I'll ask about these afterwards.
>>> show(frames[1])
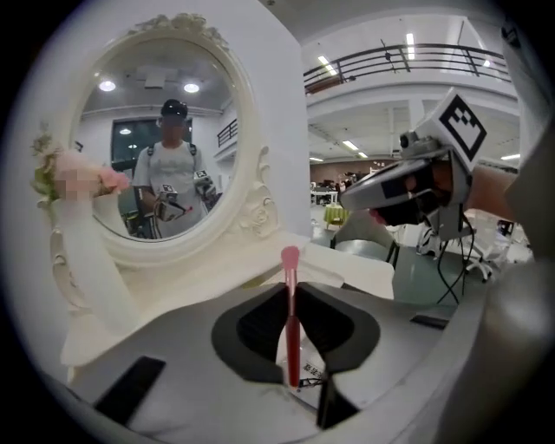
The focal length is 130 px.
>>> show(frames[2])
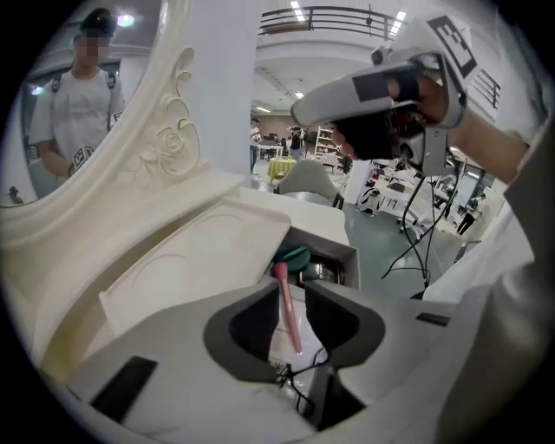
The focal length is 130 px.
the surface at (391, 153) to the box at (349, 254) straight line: 15.8 cm
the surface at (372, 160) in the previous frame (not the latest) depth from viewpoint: 384.0 cm
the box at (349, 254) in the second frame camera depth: 19.7 cm
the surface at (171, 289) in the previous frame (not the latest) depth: 22.0 cm
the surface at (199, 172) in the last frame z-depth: 30.4 cm
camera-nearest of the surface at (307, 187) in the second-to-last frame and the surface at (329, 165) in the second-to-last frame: the surface at (307, 187) in the second-to-last frame
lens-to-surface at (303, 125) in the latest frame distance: 8.5 cm
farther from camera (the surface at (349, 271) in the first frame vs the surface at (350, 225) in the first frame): the surface at (350, 225) in the first frame
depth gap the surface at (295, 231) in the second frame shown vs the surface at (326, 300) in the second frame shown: 13.8 cm
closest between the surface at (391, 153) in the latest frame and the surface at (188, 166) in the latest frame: the surface at (391, 153) in the latest frame
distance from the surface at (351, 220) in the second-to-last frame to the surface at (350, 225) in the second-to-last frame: 4.7 cm
